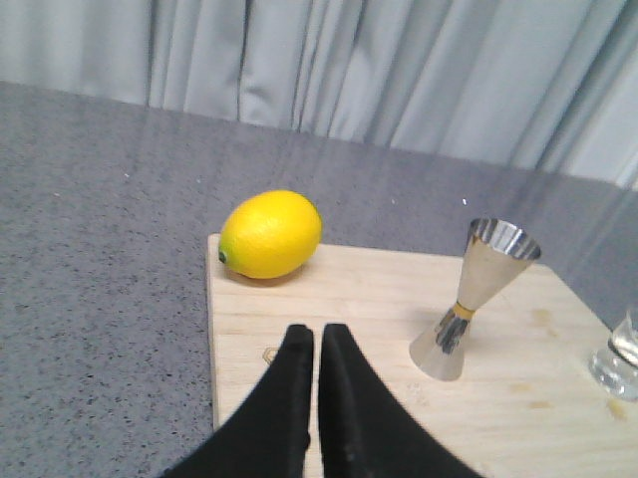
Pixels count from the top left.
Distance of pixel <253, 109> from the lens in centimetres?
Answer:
71.5 cm.
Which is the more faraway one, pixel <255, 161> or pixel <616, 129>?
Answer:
Pixel <616, 129>.
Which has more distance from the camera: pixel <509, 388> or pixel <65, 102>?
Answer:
Pixel <65, 102>.
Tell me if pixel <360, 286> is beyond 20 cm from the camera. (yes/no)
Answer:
Yes.
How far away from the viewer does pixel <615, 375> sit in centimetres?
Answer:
40.9 cm.
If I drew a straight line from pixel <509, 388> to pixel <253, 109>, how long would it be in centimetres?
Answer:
50.8 cm.
